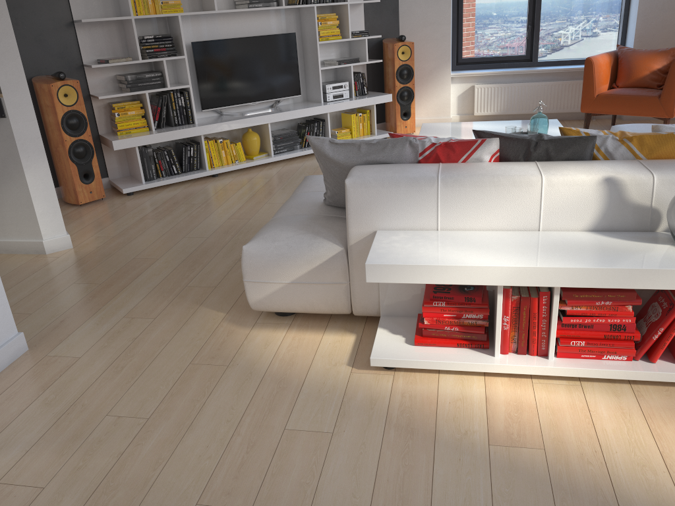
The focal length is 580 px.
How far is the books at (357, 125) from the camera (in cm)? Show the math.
Opposite edges: (357, 113), (358, 137)
Physical size ≈ 26.5 cm
Apparent size = √((358 - 357)² + (137 - 113)²) = 24 px
Depth = focal length × physical size / apparent size = 580 × 26.5 / 24 = 640.4 cm
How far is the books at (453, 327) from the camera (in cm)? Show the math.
Opposite edges: (418, 321), (486, 327)
Physical size ≈ 28.6 cm
Apparent size = √((486 - 418)² + (327 - 321)²) = 68 px
Depth = focal length × physical size / apparent size = 580 × 28.6 / 68 = 243.9 cm
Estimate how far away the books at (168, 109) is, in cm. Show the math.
Opposite edges: (165, 91), (170, 126)
Physical size ≈ 32.3 cm
Apparent size = √((170 - 165)² + (126 - 91)²) = 35 px
Depth = focal length × physical size / apparent size = 580 × 32.3 / 35 = 535.3 cm
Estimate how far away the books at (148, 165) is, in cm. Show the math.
Opposite edges: (144, 145), (151, 180)
Physical size ≈ 32.1 cm
Apparent size = √((151 - 144)² + (180 - 145)²) = 36 px
Depth = focal length × physical size / apparent size = 580 × 32.1 / 36 = 517.2 cm
